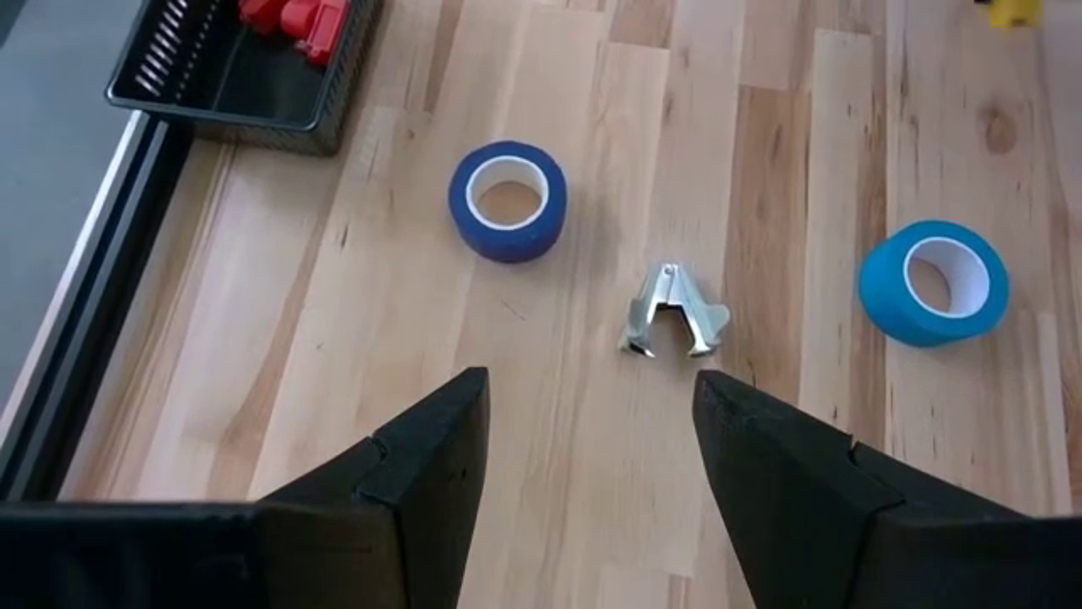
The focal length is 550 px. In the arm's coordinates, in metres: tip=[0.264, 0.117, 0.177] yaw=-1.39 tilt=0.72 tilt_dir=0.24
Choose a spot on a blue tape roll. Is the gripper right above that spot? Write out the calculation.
Blue tape roll: pixel (937, 242)
Going straight down, the gripper lands at: (584, 478)
Error right in the picture ≈ 0.185 m
Error up in the picture ≈ 0.113 m
Picture right, in the arm's axes = (cos(yaw), sin(yaw)) = (cos(-1.39), sin(-1.39)) = (0.180, -0.984)
Picture up, in the arm's axes = (-sin(yaw), cos(yaw)) = (0.984, 0.180)
Move = error right × picture right + error up × picture up = 0.185 × (0.180, -0.984) + 0.113 × (0.984, 0.180) = (0.144, -0.162) m
Goal = tip + move = (0.264, 0.117) + (0.144, -0.162) = (0.408, -0.045) m
Length of the move = √(0.144² + (-0.162)²) = 0.217 m
Lined up (within 0.02 m)? 0.217 ≥ 0.02, so no
